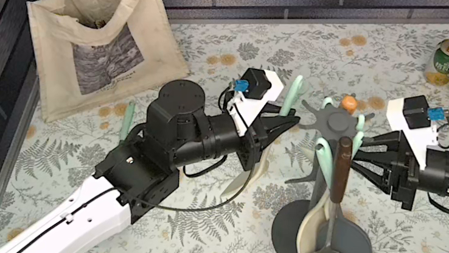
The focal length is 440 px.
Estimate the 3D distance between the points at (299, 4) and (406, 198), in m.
0.739
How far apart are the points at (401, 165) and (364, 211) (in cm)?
38.0
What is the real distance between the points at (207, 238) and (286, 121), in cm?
37.0
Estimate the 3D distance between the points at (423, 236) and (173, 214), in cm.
49.7
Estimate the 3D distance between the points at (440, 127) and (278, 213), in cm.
44.5
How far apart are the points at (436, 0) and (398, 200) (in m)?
0.806
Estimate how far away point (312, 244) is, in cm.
73.1
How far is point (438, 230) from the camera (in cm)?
87.2
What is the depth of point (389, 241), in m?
0.862
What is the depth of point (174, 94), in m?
0.540
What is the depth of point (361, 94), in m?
1.087
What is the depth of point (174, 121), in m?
0.517
